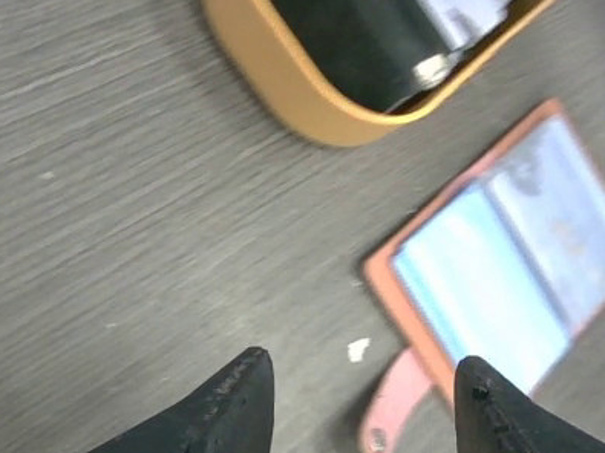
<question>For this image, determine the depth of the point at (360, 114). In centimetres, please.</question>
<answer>23.6 cm.</answer>
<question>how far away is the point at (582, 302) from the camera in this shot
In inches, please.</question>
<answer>12.6 in.</answer>
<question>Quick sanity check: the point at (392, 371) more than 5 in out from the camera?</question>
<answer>Yes.</answer>
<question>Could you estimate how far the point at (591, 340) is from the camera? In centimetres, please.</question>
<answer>33.4 cm.</answer>
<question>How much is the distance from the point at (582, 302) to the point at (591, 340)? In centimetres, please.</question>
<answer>2.9 cm.</answer>
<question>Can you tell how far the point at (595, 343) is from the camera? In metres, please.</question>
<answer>0.334 m.</answer>
